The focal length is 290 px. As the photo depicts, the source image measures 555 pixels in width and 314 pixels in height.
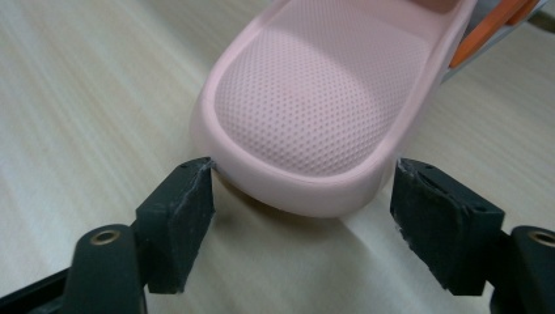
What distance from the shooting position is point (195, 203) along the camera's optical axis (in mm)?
77

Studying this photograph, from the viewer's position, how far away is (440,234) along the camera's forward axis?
71mm

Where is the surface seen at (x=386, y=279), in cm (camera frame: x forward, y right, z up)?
(10.8, 4.2, -4.7)

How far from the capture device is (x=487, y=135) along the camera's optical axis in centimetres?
16.4

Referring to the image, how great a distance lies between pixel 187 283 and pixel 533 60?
0.950 ft

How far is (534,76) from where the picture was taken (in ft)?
0.69

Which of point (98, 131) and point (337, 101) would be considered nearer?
point (337, 101)

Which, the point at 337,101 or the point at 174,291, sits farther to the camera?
the point at 337,101

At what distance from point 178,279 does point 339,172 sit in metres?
0.06

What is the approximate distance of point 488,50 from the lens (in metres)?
0.22

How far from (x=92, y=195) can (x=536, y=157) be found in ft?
0.73

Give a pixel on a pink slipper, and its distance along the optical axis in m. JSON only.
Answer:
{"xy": [314, 98], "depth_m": 0.101}

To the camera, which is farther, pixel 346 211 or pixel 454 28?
pixel 454 28

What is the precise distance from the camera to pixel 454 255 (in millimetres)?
66

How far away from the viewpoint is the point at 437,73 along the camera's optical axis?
0.421 feet

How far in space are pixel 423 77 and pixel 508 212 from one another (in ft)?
0.26

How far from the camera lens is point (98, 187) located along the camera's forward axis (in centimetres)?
10.9

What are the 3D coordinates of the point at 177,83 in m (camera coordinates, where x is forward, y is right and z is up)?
(0.147, -0.052, 0.038)
